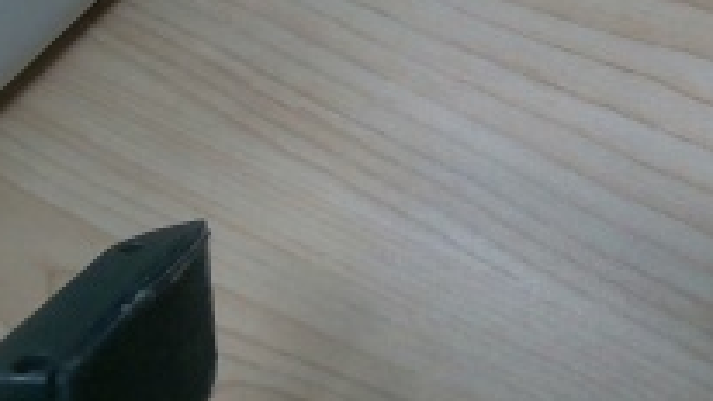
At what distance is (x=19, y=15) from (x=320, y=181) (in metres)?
0.09

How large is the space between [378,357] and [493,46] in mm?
70

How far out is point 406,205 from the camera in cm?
13.7

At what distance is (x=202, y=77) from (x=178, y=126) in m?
0.01

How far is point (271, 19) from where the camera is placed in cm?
18.0

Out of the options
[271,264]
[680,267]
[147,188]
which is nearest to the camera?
[680,267]

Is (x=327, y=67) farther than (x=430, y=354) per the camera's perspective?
Yes

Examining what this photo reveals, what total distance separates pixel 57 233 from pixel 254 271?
0.158 feet

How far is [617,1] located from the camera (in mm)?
150

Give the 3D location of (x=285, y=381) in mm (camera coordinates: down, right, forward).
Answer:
(30, -11, 124)

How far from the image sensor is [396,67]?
0.16 metres

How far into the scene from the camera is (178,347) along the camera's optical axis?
8.9 centimetres

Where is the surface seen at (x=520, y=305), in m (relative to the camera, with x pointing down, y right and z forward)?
(0.017, 0.027, 0.119)

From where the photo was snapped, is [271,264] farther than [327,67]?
No

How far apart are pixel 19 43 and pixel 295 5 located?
0.216ft

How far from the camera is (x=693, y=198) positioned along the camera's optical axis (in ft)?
0.39

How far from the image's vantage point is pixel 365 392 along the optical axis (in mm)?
118

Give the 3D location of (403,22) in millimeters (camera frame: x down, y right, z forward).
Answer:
(-39, 11, 166)

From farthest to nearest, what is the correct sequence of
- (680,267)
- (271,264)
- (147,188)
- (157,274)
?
(147,188) → (271,264) → (680,267) → (157,274)

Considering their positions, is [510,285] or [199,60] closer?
[510,285]

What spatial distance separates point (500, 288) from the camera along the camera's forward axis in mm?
122

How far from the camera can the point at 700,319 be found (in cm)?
10.8

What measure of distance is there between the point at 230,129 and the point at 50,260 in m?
0.04
